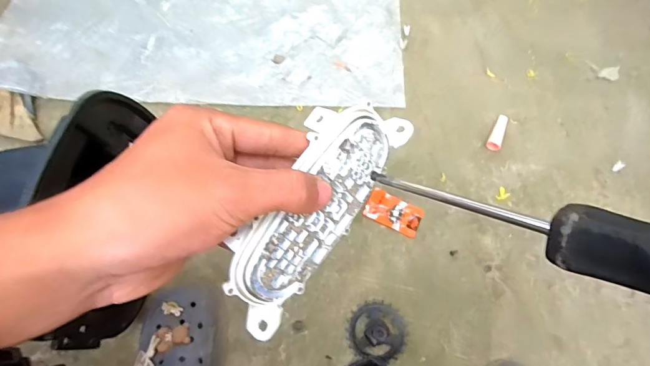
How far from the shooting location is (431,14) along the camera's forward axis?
2.540 ft

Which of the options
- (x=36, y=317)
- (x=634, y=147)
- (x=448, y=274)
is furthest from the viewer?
(x=634, y=147)

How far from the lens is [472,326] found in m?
0.58

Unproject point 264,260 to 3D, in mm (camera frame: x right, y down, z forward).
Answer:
(-32, 40, 205)

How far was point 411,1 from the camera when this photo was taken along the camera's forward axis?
2.589 feet

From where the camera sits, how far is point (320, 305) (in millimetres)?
593

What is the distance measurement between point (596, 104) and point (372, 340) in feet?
1.87

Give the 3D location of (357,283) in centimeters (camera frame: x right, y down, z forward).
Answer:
(5.0, 15.4, 60.4)

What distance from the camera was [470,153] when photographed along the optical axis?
671 mm

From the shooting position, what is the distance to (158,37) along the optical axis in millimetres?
769

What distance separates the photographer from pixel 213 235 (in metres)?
0.17

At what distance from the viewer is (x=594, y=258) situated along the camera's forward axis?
0.472ft

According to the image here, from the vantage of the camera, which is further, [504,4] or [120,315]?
[504,4]

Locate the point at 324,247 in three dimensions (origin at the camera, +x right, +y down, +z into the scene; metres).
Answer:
(-0.001, 0.036, 0.225)

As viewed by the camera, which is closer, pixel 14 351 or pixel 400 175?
pixel 14 351

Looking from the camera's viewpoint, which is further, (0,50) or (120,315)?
(0,50)

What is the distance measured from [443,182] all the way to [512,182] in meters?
0.12

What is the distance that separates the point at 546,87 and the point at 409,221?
0.36 meters

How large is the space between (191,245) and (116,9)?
0.81 m

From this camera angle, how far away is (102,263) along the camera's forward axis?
152 mm

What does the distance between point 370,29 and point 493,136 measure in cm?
31.4

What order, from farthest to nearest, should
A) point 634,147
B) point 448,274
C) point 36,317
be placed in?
point 634,147
point 448,274
point 36,317

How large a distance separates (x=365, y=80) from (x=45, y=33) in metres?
0.62
